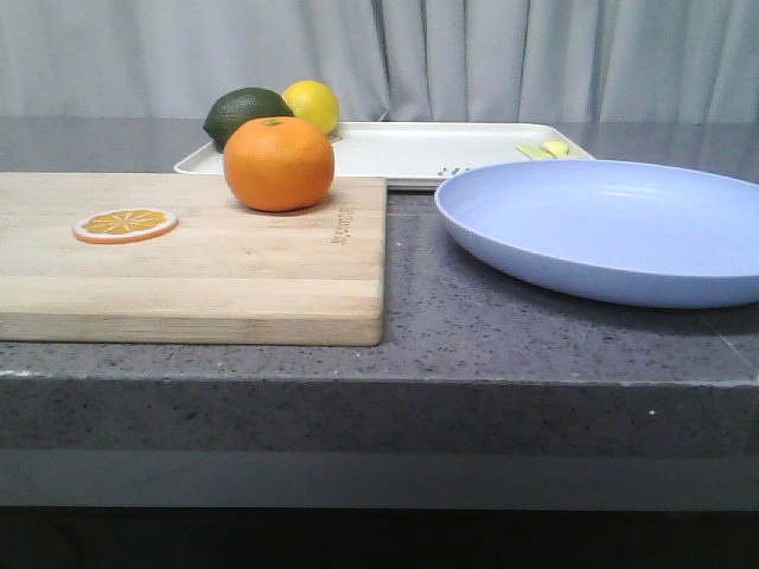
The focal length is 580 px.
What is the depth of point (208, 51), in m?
0.82
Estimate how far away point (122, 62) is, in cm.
80.2
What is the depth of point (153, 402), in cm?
24.8
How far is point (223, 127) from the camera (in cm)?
58.4
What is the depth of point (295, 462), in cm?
28.4
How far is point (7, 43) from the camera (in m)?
0.81
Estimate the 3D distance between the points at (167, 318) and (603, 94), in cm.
74.6
